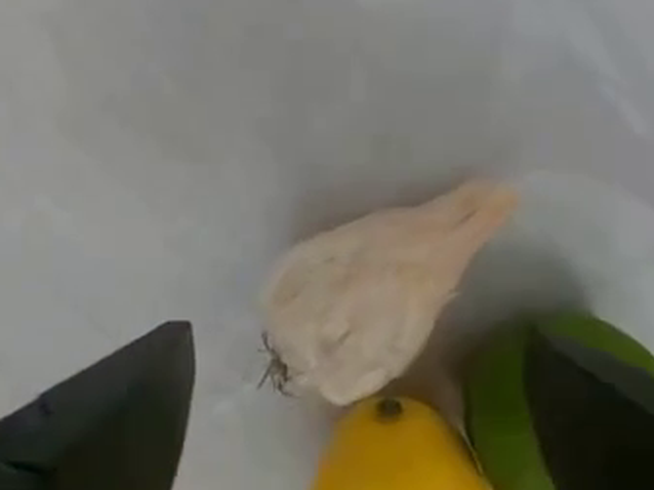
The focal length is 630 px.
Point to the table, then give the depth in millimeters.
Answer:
[264, 479], 199 millimeters

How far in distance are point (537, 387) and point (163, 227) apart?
96mm

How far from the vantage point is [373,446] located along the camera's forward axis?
15.4 centimetres

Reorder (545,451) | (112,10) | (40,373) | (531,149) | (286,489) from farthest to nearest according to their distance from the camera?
(286,489) → (40,373) → (531,149) → (112,10) → (545,451)

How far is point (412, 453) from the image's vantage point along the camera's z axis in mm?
151

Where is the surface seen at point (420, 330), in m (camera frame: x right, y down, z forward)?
(0.022, 0.020, 0.148)

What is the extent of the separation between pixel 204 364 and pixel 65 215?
56 millimetres

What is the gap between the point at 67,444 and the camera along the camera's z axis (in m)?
0.06

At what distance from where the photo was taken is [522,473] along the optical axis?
0.485 ft

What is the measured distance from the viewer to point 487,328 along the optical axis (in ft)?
0.58

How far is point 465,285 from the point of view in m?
0.17

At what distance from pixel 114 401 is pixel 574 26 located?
0.405 feet

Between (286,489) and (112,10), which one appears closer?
(112,10)

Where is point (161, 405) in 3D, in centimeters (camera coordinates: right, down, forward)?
(-2.3, 2.2, 8.6)

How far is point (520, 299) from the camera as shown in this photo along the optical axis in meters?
0.17

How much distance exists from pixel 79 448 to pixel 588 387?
0.214ft

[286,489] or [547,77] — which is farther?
[286,489]

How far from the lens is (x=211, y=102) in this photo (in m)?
0.14

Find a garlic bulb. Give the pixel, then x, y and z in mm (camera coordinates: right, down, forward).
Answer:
[375,291], at (11, 10, 141)
